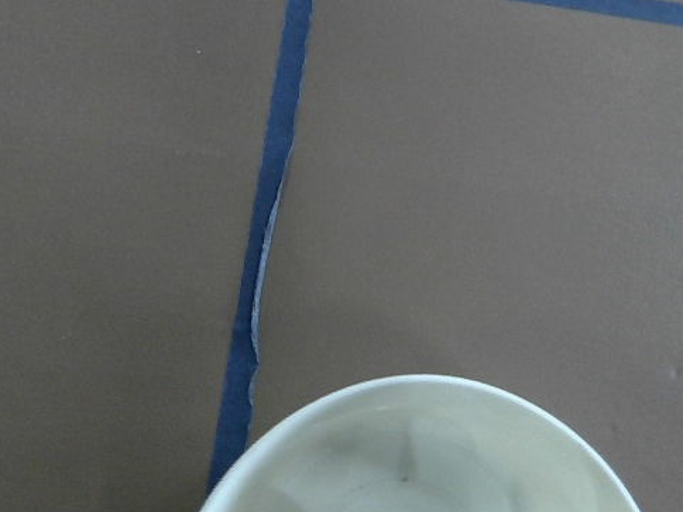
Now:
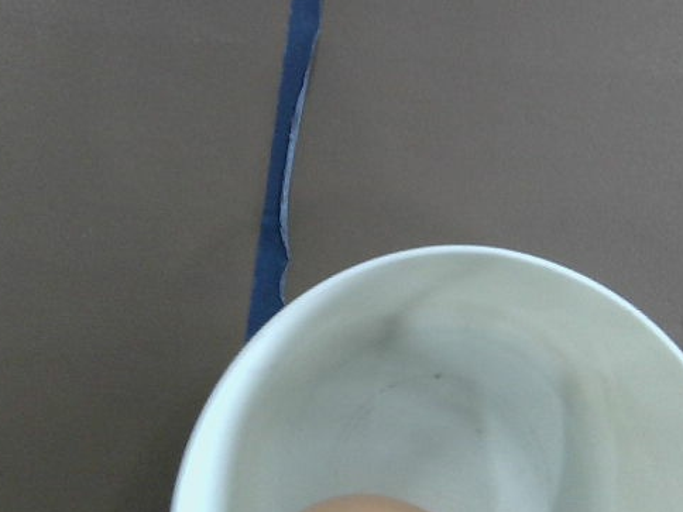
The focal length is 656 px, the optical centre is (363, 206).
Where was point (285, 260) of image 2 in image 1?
[255, 364]
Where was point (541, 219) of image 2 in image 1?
[489, 328]
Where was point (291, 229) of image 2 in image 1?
[261, 334]
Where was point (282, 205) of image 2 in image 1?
[254, 311]
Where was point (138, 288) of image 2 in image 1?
[114, 389]
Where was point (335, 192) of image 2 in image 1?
[303, 300]
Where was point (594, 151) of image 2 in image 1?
[537, 266]
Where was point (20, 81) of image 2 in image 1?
[6, 185]
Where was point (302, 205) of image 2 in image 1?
[272, 311]
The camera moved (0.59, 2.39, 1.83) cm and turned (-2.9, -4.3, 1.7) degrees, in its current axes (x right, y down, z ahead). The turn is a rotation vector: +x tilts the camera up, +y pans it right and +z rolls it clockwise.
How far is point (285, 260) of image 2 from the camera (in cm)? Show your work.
Match in image 1: (255, 364)
Lens distortion: small
With the camera's turn undone = (255, 364) rotated by (2.9, 4.3, -1.7) degrees = (310, 330)
Shift in y = 330 - 260 = 70 px
Pixels from centre = 330 - 206 = 124 px
Depth = (focal length * move down - pixels from centre * move ahead) / shift = (656 * 2.39 - 124 * 1.83) / 70 = (1567.84 - 226.92) / 70 = 1340.92 / 70 = 19.2 cm
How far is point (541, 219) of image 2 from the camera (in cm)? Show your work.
Match in image 1: (489, 328)
Lens distortion: small
With the camera's turn undone = (489, 328) rotated by (2.9, 4.3, -1.7) degrees = (543, 291)
Shift in y = 291 - 219 = 72 px
Pixels from centre = 291 - 206 = 85 px
Depth = (focal length * move down - pixels from centre * move ahead) / shift = (656 * 2.39 - 85 * 1.83) / 72 = (1567.84 - 155.55) / 72 = 1412.29 / 72 = 19.6 cm
